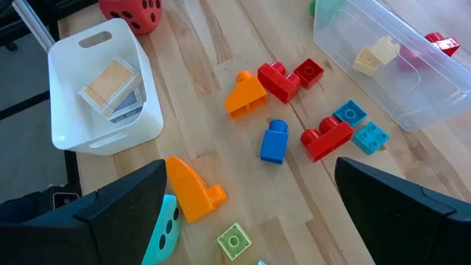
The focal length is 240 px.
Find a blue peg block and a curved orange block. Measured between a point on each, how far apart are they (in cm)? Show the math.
Blue peg block: at (275, 138), depth ≈ 32.7 cm
Curved orange block: at (200, 199), depth ≈ 31.9 cm
Gap across the image ≈ 12.9 cm
Depth gap = 32.7 - 31.9 = 0.8 cm
Straight-line distance = √(gap across the image² + depth gap²) = √(12.9² + 0.8²) = 12.9 cm
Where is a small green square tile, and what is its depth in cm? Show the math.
Position in the image: (234, 241)
Edge pixels: (223, 250), (245, 233)
Size in pixels = √((245 - 223)² + (250 - 233)²) = 28 px
True size ≈ 3.4 cm
Depth = focal length · true size / size in pixels = 240 · 3.4 / 28 = 29.1 cm
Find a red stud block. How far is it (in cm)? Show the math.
Position in the image: (282, 85)
Edge pixels: (261, 66), (295, 93)
Size in pixels = √((295 - 261)² + (93 - 66)²) = 43 px
True size ≈ 6.6 cm
Depth = focal length · true size / size in pixels = 240 · 6.6 / 43 = 36.8 cm
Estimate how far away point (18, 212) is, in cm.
39.5
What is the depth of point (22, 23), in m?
0.516
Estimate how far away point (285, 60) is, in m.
0.398
